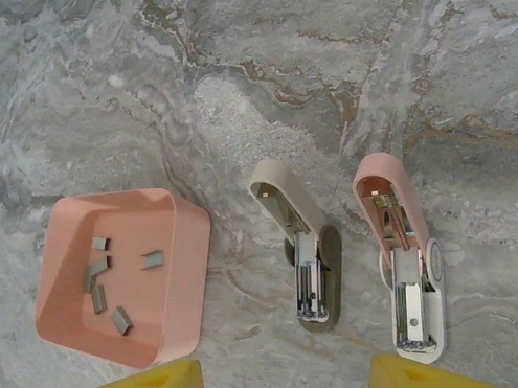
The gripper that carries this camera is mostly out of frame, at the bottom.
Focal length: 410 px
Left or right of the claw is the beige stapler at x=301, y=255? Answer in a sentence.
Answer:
The lateral correction needed for the beige stapler at x=301, y=255 is to the right.
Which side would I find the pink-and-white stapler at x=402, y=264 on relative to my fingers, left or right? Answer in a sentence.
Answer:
To center on the pink-and-white stapler at x=402, y=264, the arm must translate right.
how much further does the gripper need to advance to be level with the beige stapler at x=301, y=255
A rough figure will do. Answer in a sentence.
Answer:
Along the tool axis, the beige stapler at x=301, y=255 sits beyond the tool tip by 6 inches.
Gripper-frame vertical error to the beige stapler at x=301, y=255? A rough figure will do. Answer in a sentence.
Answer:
The gripper's vertical error to the beige stapler at x=301, y=255, expressed in its own frame, is 2 inches down.
